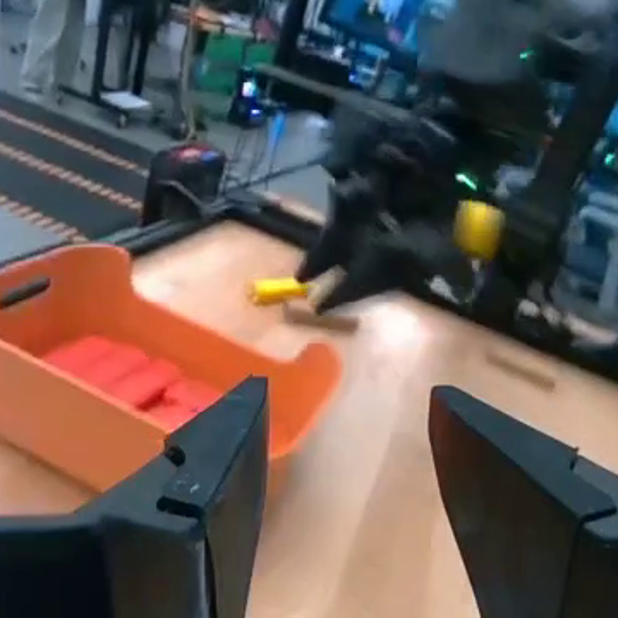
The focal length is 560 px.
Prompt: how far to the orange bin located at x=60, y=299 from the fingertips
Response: approximately 33 cm

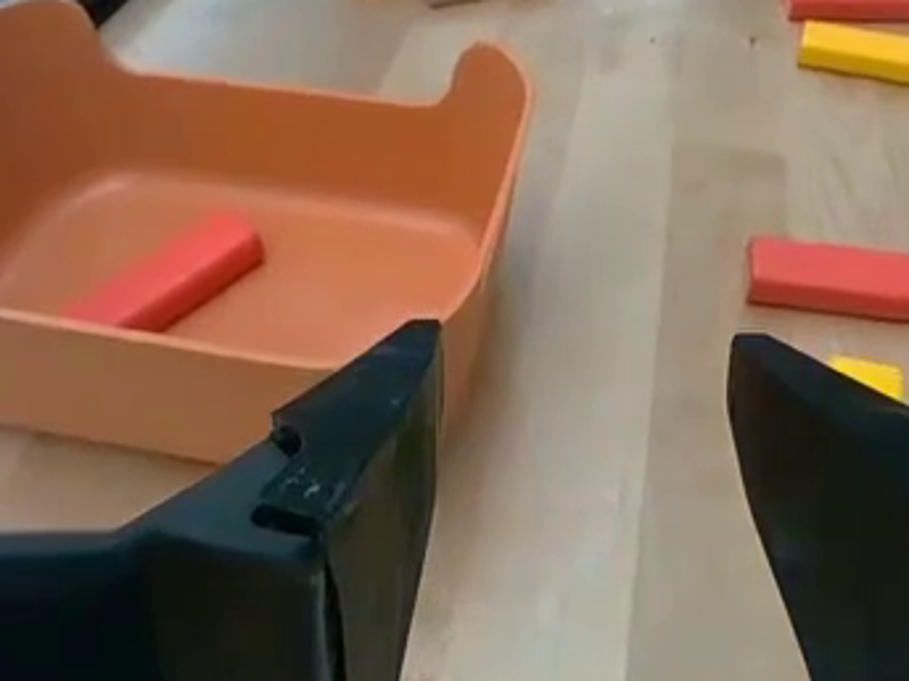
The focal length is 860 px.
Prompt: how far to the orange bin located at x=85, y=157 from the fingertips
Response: approximately 30 cm

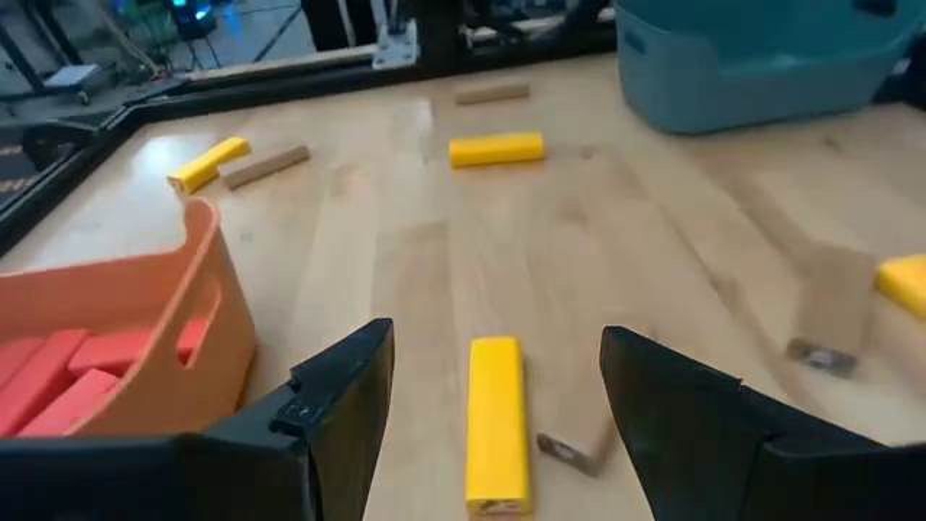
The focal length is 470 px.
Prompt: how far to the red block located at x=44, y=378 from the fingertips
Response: approximately 26 cm

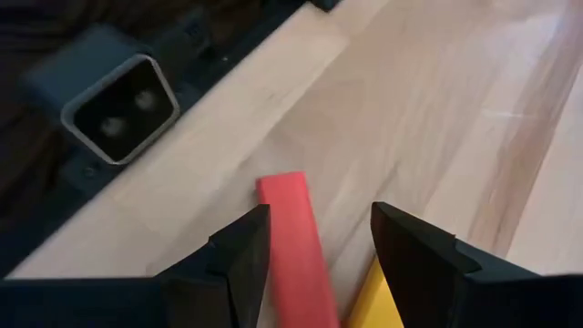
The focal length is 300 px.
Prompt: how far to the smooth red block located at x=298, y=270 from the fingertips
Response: approximately 3 cm

